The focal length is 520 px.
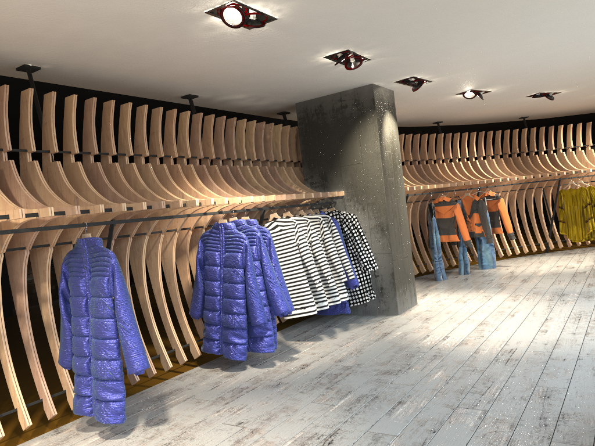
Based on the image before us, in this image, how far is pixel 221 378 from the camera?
4445mm

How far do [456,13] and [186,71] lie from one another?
7.94ft

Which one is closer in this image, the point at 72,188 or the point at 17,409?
the point at 17,409

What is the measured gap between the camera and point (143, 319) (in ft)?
25.9

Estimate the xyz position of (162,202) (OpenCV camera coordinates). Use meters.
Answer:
(-1.04, -0.09, 3.97)

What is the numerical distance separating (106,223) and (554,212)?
8908mm

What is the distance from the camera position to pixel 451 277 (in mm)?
8490

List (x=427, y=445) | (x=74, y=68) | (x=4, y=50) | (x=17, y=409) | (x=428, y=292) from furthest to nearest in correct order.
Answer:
(x=428, y=292) → (x=74, y=68) → (x=4, y=50) → (x=17, y=409) → (x=427, y=445)

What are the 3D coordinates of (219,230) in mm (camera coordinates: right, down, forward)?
(-702, 146, 4664)

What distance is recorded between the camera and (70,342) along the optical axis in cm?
365

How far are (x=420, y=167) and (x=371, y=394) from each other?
20.2 feet

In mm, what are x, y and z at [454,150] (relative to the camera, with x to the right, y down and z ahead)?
(2983, -1209, 9814)

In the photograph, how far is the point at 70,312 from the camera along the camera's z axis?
3.69 metres

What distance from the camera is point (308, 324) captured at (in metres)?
6.16

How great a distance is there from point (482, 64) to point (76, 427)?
17.5ft

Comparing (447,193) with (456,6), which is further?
(447,193)

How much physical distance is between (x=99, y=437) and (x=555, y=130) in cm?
1527

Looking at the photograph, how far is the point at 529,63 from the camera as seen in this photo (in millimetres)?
5982

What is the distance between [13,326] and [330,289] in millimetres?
6128

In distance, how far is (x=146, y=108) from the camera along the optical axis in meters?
4.82

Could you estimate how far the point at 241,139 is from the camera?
607 cm

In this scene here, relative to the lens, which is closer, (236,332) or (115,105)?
(236,332)

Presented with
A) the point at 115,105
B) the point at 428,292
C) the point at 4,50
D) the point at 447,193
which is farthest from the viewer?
the point at 447,193
